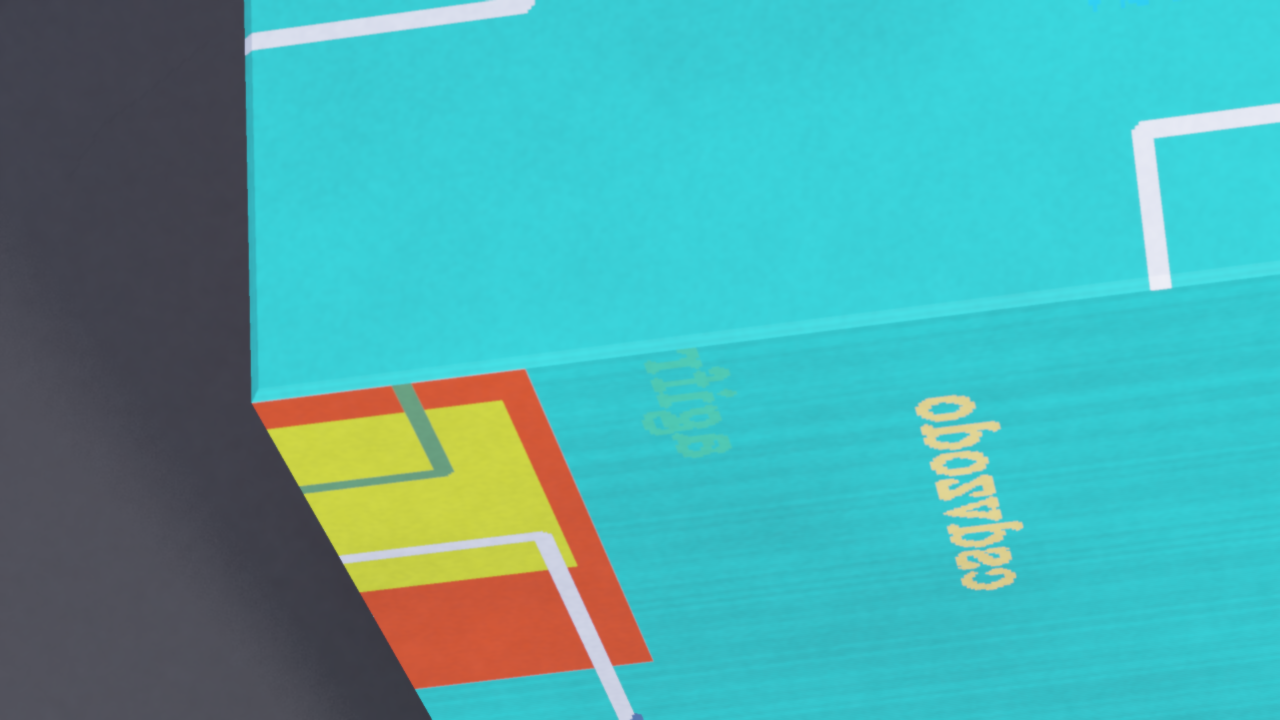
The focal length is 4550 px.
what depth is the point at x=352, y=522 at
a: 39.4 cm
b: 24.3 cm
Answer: a: 39.4 cm
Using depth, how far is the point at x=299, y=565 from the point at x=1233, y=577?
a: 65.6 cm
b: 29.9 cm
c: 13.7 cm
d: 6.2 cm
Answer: b: 29.9 cm
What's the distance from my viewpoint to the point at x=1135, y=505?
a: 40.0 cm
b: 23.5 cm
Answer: a: 40.0 cm
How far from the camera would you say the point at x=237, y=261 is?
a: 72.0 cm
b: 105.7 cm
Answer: a: 72.0 cm
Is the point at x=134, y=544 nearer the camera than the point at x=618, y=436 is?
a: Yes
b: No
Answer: b: No
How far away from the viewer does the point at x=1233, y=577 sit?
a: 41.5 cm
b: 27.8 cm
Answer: a: 41.5 cm
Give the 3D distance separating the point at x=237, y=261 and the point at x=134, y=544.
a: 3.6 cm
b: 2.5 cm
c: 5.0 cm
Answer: c: 5.0 cm
